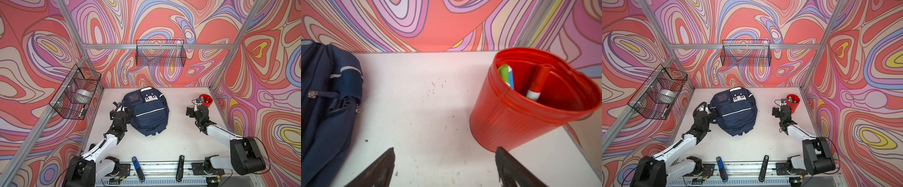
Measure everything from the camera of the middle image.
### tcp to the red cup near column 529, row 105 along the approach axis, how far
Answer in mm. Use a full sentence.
The red cup near column 529, row 105 lies ahead of the gripper tips, along the gripper axis, by 28 mm.

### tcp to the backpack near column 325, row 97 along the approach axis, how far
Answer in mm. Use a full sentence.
The backpack near column 325, row 97 lies ahead of the gripper tips, along the gripper axis, by 116 mm.

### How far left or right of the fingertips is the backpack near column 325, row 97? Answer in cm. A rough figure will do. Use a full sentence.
For the fingers to line up with the backpack near column 325, row 97, the hand should shift 24 cm left.

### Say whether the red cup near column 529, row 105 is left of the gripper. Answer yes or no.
No.

